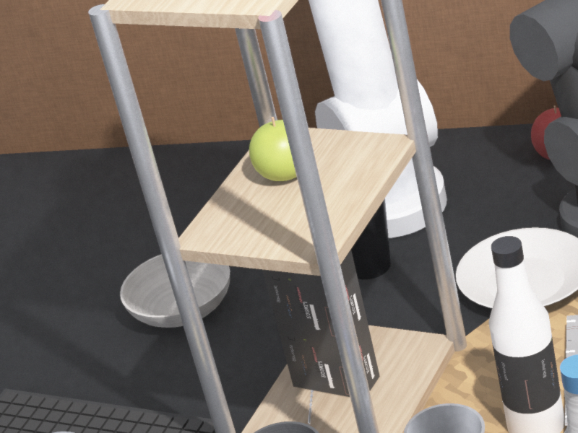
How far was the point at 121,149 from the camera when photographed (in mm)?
2437

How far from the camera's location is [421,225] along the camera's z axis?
83.17 inches

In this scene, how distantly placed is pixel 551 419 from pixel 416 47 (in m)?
0.66

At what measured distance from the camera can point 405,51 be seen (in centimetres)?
170.1

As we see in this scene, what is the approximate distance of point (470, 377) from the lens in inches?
73.57

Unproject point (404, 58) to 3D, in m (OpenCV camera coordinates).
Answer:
(0.115, -0.157, 1.705)

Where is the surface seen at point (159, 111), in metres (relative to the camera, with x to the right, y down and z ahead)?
(-0.181, -0.147, 2.392)

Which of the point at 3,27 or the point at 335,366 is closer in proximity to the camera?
the point at 335,366

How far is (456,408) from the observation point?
1705 mm

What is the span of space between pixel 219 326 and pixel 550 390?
1.530ft

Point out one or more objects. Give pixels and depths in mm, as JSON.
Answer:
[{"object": "bottle", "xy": [523, 346], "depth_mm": 1691}]

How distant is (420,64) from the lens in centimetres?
225.5

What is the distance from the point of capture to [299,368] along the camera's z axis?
1872mm

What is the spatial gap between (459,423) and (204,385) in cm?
26.5

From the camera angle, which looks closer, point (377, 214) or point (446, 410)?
point (446, 410)

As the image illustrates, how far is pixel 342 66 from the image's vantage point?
203.0 cm

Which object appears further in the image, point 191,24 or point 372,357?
point 372,357

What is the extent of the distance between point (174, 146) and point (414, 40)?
0.39m
